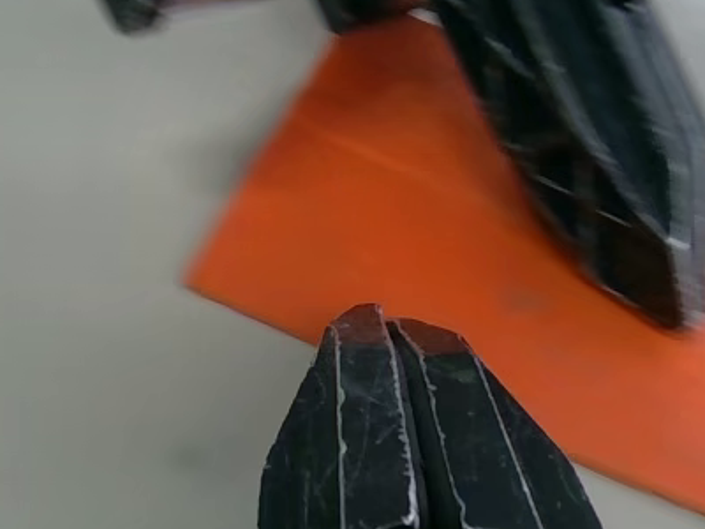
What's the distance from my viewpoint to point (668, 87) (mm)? approximately 110 millimetres
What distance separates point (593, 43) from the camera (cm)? approximately 10.7 centimetres
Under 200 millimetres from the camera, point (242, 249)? yes
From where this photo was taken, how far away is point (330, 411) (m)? approximately 0.069 metres
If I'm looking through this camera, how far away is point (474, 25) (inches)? approximately 4.3 inches
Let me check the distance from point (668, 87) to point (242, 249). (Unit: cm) approximately 7.4 centimetres
